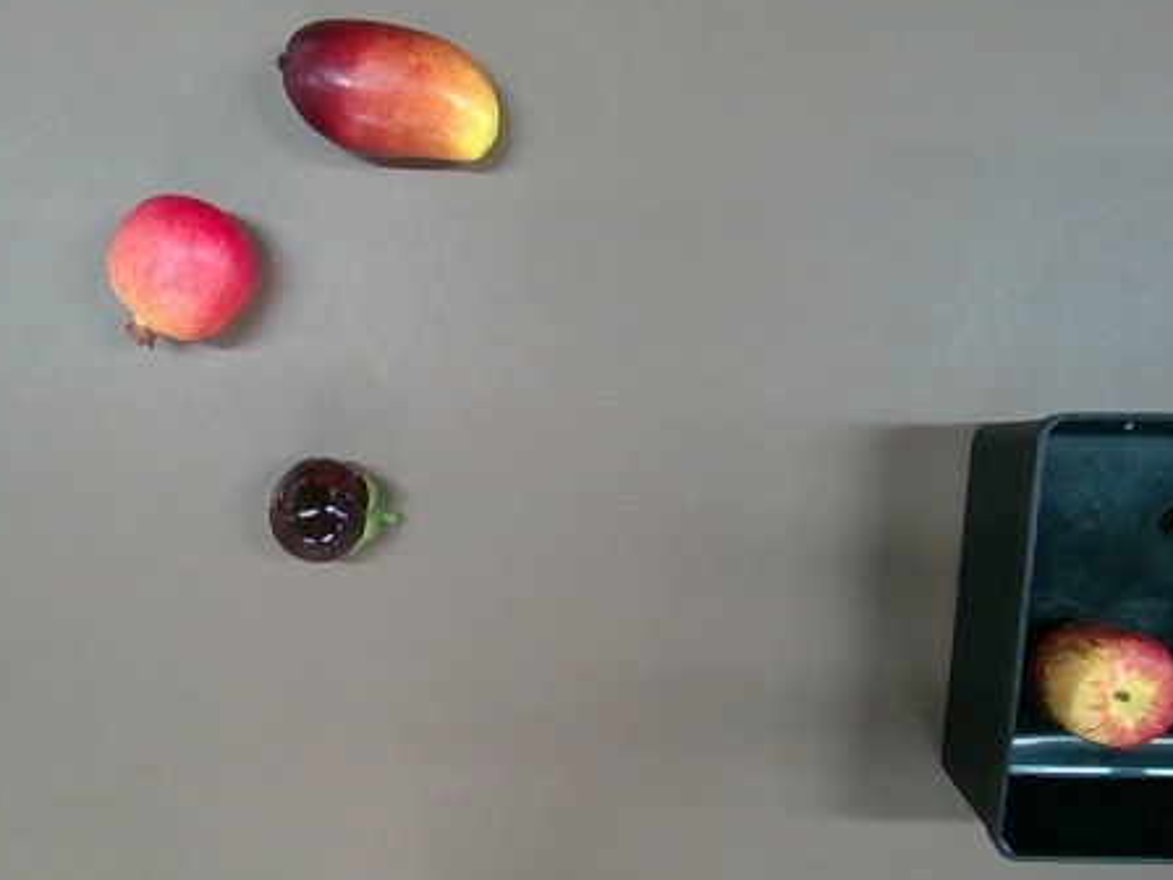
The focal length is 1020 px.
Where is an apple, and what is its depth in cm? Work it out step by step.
Position in the image: (1111, 682)
Edges: (1089, 739), (1126, 630)
Apparent size = sqrt((1126 - 1089)^2 + (739 - 630)^2) = 115 px
True size: about 6.5 cm
Distance from the camera = focal length * true size / apparent size = 1020 * 6.5 / 115 = 57.7 cm
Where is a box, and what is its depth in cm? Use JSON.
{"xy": [996, 603], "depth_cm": 55.8}
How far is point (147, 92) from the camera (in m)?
0.59
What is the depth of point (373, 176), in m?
0.59
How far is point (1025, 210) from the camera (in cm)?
57.8
